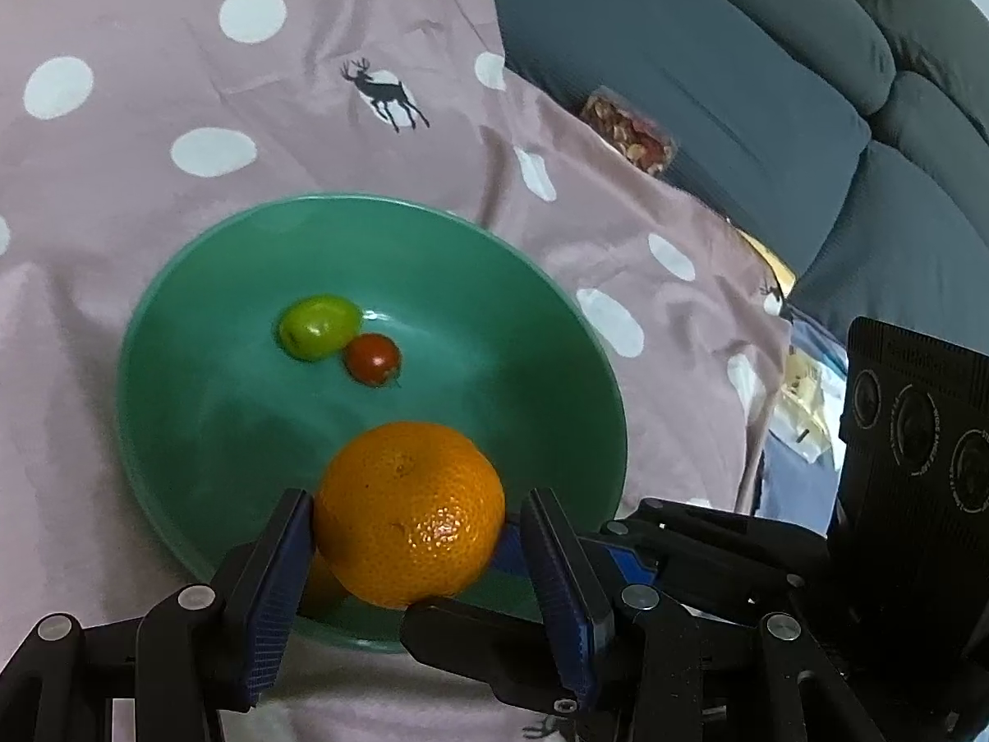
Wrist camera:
Along the viewing direction, how far away is the green bowl at <163, 374>?
193 mm
Check which of the green tomato at <317, 324> and the grey sofa at <795, 120> is farther from the camera.
the grey sofa
Does the orange at <411, 513> have a width larger than 73 mm?
no
In terms of depth, which comes first from the camera: the red cherry tomato at <373, 358> or the snack bag at <628, 133>?
the red cherry tomato
Jaw opening for the red cherry tomato at <373, 358>?
28 mm
